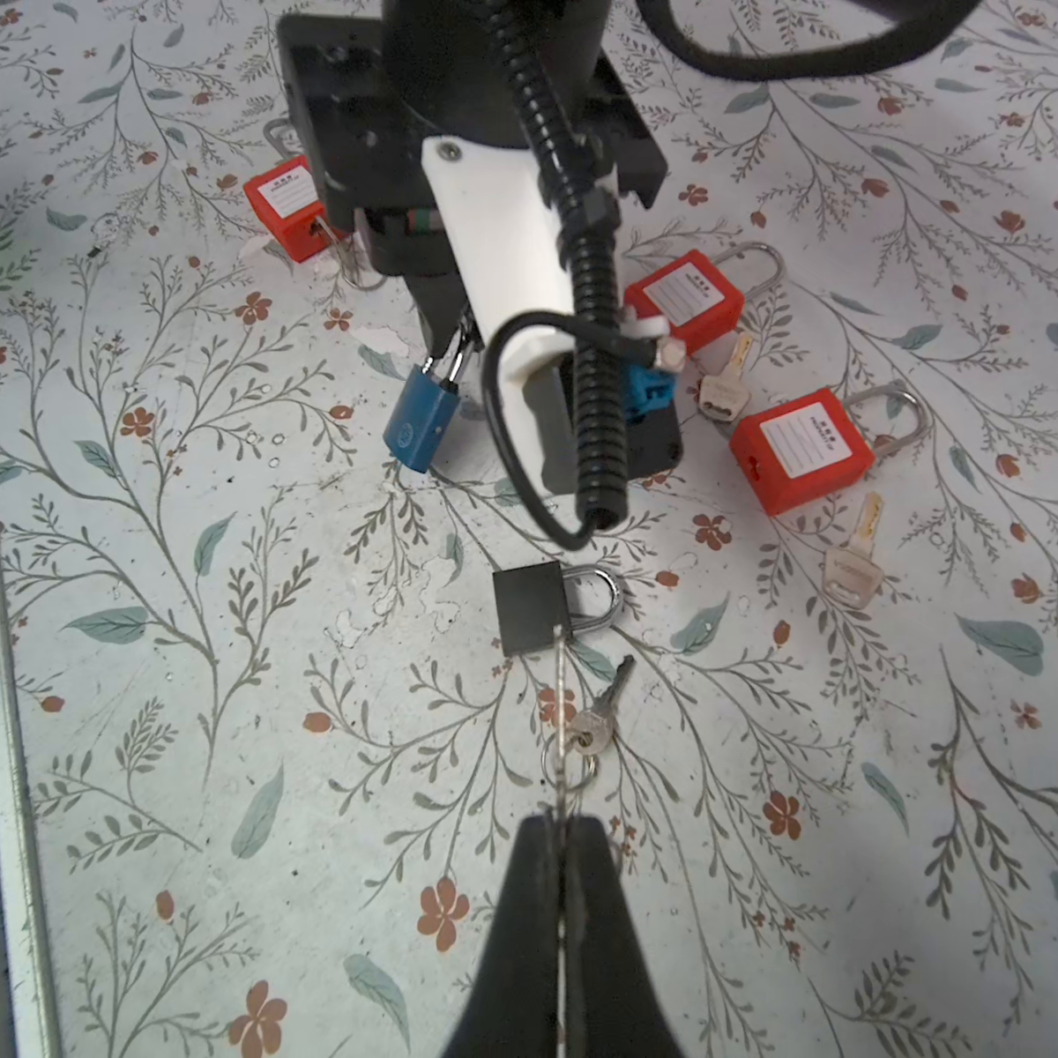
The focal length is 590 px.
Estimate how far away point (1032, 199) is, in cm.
33.9
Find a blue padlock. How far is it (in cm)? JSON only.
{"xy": [425, 409], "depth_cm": 25.0}
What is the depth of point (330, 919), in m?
0.201
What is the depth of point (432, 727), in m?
0.226
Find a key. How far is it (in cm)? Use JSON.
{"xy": [725, 394], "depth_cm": 28.3}
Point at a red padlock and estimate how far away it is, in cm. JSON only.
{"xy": [801, 450], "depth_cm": 25.1}
